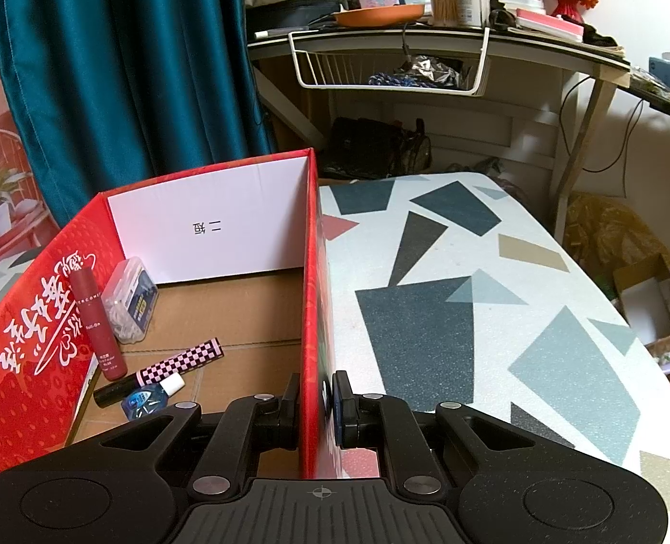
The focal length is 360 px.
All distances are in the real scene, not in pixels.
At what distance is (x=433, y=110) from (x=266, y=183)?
879 mm

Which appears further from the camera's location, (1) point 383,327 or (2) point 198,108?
(2) point 198,108

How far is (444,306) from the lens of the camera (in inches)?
12.22

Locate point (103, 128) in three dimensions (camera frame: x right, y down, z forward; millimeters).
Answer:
(-351, -229, 439)

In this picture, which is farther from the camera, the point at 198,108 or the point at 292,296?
the point at 198,108

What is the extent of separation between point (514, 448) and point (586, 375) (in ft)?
0.764

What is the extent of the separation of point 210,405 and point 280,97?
694 millimetres

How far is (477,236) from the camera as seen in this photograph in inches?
15.65

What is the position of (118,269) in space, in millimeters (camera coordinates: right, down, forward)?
(-215, -6, 313)

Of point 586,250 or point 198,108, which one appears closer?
point 198,108

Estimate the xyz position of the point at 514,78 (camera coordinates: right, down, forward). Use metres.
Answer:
(0.510, -0.555, 0.819)

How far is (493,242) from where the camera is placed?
387mm

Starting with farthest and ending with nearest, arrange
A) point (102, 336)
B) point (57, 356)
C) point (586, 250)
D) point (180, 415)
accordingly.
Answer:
point (586, 250) > point (102, 336) > point (57, 356) > point (180, 415)

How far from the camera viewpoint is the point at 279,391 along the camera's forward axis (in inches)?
9.74

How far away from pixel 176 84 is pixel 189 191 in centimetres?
29.0

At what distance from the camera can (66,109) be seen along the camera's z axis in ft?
1.319

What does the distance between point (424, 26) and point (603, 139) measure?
69.6 cm

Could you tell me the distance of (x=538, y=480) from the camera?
5.1 centimetres

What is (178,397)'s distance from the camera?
246 mm

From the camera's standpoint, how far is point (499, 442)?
2.80 inches

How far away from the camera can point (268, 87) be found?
2.190 feet

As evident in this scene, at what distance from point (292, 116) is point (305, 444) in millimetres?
875

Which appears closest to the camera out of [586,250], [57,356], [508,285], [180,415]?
[180,415]
